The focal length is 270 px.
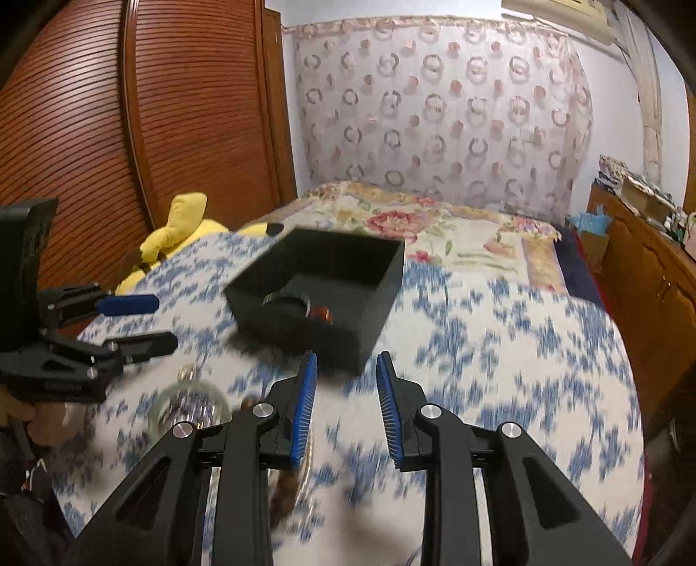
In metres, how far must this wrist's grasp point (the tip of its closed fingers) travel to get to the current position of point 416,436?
0.063

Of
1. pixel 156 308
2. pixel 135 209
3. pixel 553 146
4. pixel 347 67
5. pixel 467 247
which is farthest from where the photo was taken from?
pixel 347 67

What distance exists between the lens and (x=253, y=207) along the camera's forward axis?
1.225m

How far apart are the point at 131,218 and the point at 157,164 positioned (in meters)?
0.208

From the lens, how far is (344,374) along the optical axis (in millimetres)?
210

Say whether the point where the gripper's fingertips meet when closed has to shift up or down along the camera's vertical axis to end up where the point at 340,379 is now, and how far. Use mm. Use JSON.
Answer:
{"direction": "down", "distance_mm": 31}

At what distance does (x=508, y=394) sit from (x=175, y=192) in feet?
3.536

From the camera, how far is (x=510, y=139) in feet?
4.623

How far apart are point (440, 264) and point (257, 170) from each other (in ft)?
3.162

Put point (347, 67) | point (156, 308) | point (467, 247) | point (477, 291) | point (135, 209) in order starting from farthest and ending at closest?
point (347, 67), point (467, 247), point (135, 209), point (477, 291), point (156, 308)

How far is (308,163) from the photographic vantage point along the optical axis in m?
2.198

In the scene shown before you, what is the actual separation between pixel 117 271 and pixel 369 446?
959mm

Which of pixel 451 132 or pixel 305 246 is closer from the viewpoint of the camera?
pixel 305 246

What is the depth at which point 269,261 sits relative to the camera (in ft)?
0.888

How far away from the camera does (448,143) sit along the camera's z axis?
5.386 ft

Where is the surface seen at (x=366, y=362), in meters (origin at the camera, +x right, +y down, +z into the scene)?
(0.016, 0.055, 0.213)

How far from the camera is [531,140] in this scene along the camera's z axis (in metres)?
1.319

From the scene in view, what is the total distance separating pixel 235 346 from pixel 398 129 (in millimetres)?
2036

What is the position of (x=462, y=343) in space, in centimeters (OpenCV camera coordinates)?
(10.5, 4.5, 22.3)

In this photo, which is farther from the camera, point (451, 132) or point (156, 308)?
point (451, 132)

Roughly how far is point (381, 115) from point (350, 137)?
0.324 metres

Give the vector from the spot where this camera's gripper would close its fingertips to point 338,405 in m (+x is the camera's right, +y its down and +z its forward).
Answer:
(-0.007, 0.047, 0.058)

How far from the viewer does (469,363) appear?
20.5cm

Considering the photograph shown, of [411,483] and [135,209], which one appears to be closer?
[411,483]

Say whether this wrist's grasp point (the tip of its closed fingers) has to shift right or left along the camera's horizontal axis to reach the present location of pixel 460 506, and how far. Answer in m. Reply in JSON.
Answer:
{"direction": "right", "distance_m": 0.024}

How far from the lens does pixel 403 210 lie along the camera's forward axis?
1216mm

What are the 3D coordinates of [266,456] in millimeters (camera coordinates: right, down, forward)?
(-22, 46, 63)
